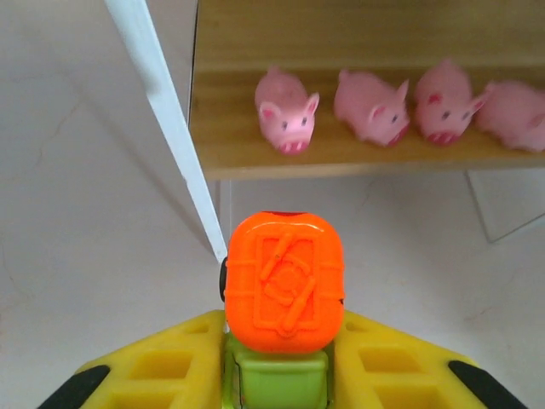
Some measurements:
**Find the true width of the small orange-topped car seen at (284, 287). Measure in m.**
0.025

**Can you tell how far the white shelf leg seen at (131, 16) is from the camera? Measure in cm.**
10.2

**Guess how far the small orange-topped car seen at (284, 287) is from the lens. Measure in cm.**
6.9

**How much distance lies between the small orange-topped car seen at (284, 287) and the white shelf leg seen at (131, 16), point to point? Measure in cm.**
9.3

